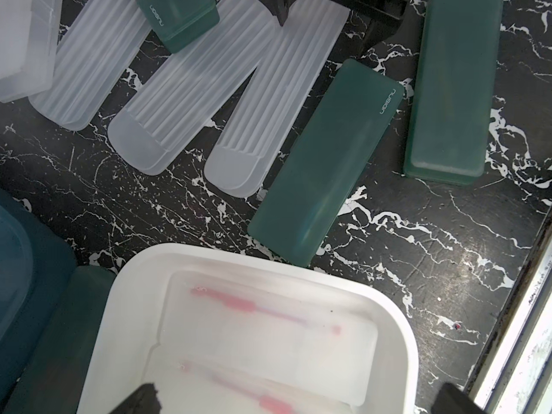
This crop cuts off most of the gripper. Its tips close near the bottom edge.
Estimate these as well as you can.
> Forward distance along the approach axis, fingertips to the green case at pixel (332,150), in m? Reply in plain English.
The gripper's remaining advance to be level with the green case at pixel (332,150) is 0.222 meters.
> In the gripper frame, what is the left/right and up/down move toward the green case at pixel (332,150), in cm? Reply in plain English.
To line the gripper up with the green case at pixel (332,150) in its own frame, it should move 3.2 centimeters right and 3.1 centimeters up.
